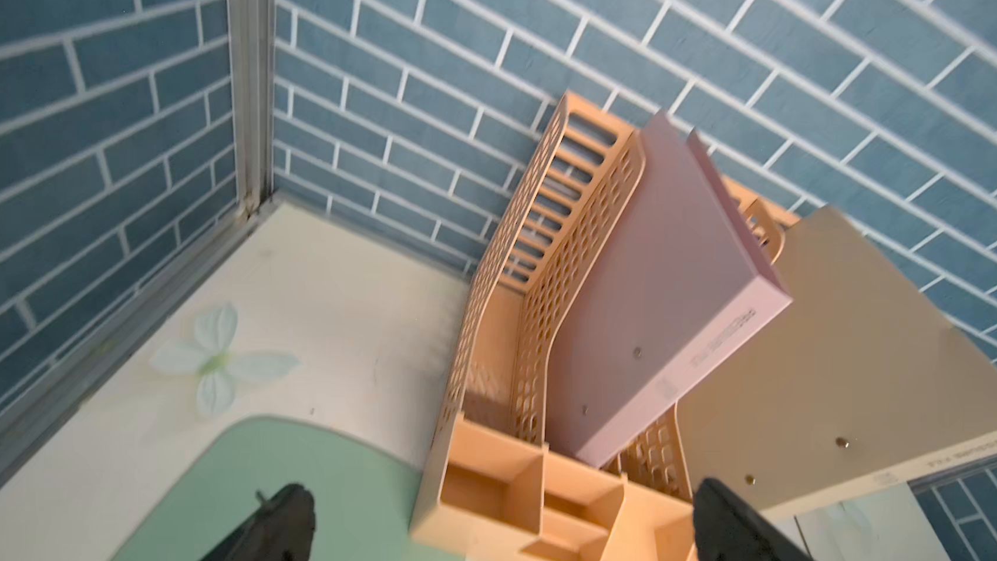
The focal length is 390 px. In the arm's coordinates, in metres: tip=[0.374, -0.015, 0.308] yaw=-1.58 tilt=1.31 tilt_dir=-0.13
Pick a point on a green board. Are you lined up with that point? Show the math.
Green board: pixel (273, 452)
Going straight down, the gripper lands: below the image
Error right in the image ≈ -0.081 m
Error up in the image ≈ 0.104 m
Image right, in the arm's axes = (cos(yaw), sin(yaw)) = (cos(-1.58), sin(-1.58)) = (-0.009, -1.000)
Image up, in the arm's axes = (-sin(yaw), cos(yaw)) = (1.000, -0.009)
Move = error right × image right + error up × image up = -0.081 × (-0.009, -1.000) + 0.104 × (1.000, -0.009) = (0.105, 0.080) m
Goal = tip + move = (0.374, -0.015) + (0.105, 0.080) = (0.479, 0.065) m
Length of the move = √(0.105² + 0.080²) = 0.132 m
Lined up (within 0.02 m)? 0.132 ≥ 0.02, so no
